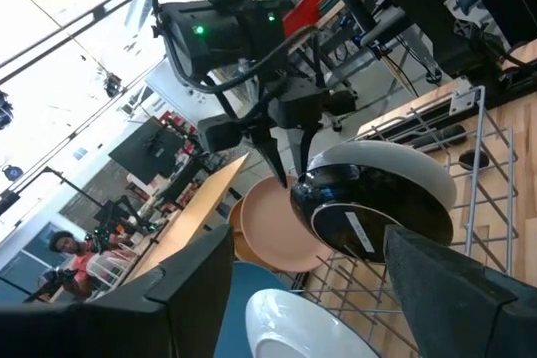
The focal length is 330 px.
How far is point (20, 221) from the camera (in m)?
3.169
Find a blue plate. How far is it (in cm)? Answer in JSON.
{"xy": [252, 278], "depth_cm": 53.9}
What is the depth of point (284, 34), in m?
0.353
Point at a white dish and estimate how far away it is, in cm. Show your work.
Position in the image: (385, 156)
Opposite edges: (328, 149), (455, 186)
Size in the image = sqrt((455 - 328)^2 + (186 - 149)^2) = 132 px
Physical size ≈ 16.1 cm
Distance = focal length * physical size / size in the image = 330 * 16.1 / 132 = 40.3 cm
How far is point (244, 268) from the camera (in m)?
0.539
